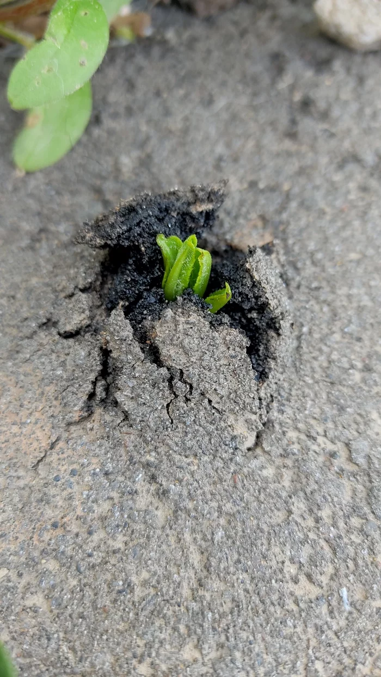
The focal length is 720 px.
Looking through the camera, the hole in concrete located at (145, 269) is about 21 cm away.
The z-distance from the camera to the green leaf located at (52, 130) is 23 cm.
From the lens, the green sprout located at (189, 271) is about 20 cm away.
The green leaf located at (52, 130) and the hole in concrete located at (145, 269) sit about 6 cm from each other.
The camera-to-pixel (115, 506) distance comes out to 19 cm.
